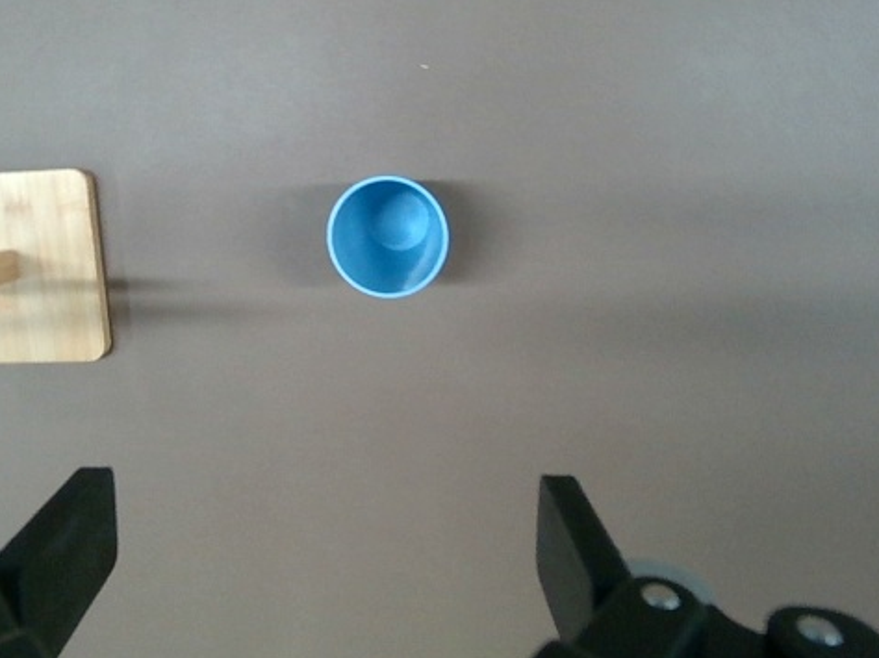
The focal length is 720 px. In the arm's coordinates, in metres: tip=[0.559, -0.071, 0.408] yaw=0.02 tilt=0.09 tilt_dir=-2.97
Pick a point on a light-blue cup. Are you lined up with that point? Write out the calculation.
Light-blue cup: at (386, 230)
Going straight down, the gripper lands at: (402, 289)
Gap right in the picture ≈ -0.016 m
Gap up in the picture ≈ 0.030 m
Picture right, in the arm's axes = (cos(yaw), sin(yaw)) = (cos(0.02), sin(0.02)) = (1.000, 0.020)
Picture up, in the arm's axes = (-sin(yaw), cos(yaw)) = (-0.020, 1.000)
Move = gap right × picture right + gap up × picture up = -0.016 × (1.000, 0.020) + 0.030 × (-0.020, 1.000) = (-0.017, 0.030) m
New position = tip + move = (0.559, -0.071) + (-0.017, 0.030) = (0.542, -0.041) m
Length of the move = √((-0.017)² + 0.030²) = 0.034 m
Lined up (within 0.02 m)? 0.034 ≥ 0.02, so no
